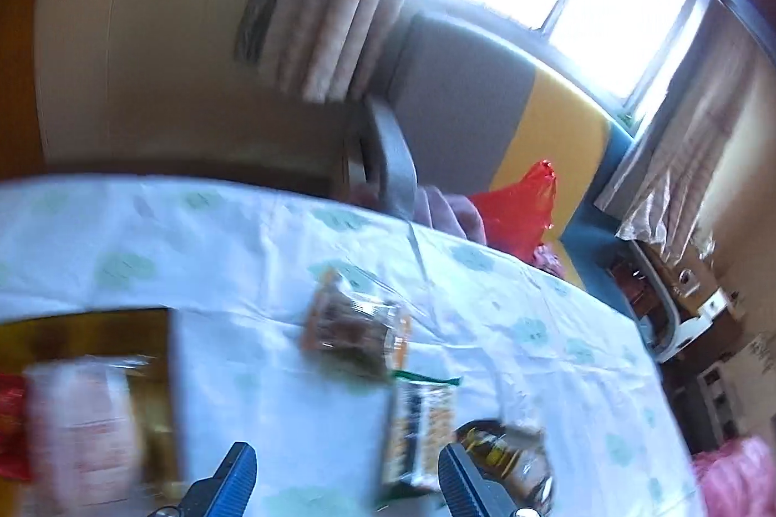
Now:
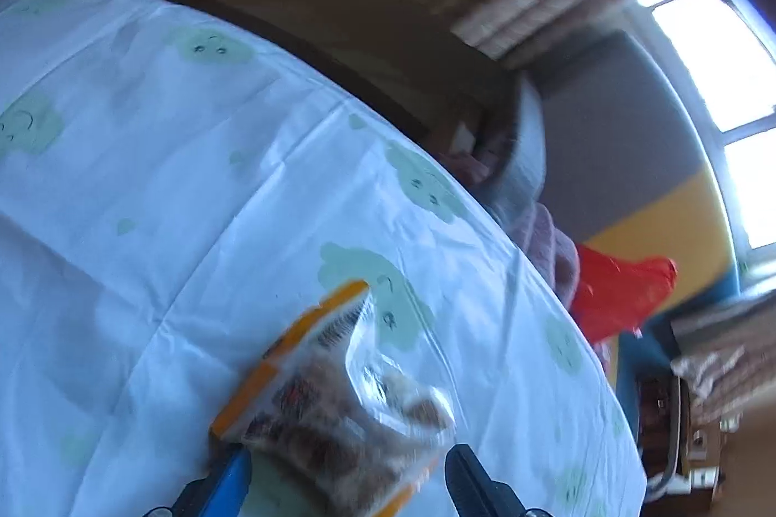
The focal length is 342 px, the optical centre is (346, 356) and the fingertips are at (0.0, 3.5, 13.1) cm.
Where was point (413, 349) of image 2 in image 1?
[373, 291]
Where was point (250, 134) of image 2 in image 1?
[249, 235]
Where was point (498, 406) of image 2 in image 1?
[438, 301]
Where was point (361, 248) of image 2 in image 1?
[325, 260]
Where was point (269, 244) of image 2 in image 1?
[286, 276]
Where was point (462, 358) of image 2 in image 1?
[401, 285]
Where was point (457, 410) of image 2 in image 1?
[412, 308]
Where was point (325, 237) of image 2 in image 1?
[307, 264]
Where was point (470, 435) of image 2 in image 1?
[427, 318]
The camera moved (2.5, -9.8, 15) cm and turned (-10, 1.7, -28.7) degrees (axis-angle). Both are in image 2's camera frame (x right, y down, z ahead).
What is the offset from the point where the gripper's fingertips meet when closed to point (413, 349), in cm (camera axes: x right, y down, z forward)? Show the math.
In image 1: (373, 291)
Lens distortion: small
Without the rotation = (373, 291) rotated by (10, -1.7, 28.7) degrees = (408, 249)
Disparity in y = 249 − 349 = -100 px
Pixels from centre = 249 − 356 = -107 px
Depth = (focal length × move down − pixels from centre × move ahead) ÷ disparity = (342 × (-9.8) − (-107) × 15) ÷ (-100) = (-3351.6 − (-1605)) ÷ (-100) = -1746.6 ÷ (-100) = 17.5 cm
Right of the camera = (x − centre x) × depth ÷ focal length = (413 − 346) × 17.5 ÷ 342 = 3.4 cm
Down from the camera = (y − centre y) × depth ÷ focal length = (349 − 356) × 17.5 ÷ 342 = -0.4 cm
From the fingertips = (right, down, depth) − fingertips = (3.4, -0.4, 17.5) − (0.0, 3.5, 13.1) = (3.4, -3.9, 4.4) cm
Between the fingers? no
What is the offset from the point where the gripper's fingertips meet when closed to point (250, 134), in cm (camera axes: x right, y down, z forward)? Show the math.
In image 1: (249, 235)
Lens distortion: too large to triangulate
Depth by eye ≈ 13.9 cm
Right of the camera ≈ -4.8 cm
Down from the camera ≈ -11.1 cm
From the fingertips = (right, down, depth) − fingertips = (-4.8, -11.1, 13.9) − (0.0, 3.5, 13.1) = (-4.8, -14.6, 0.8) cm
Between the fingers? no
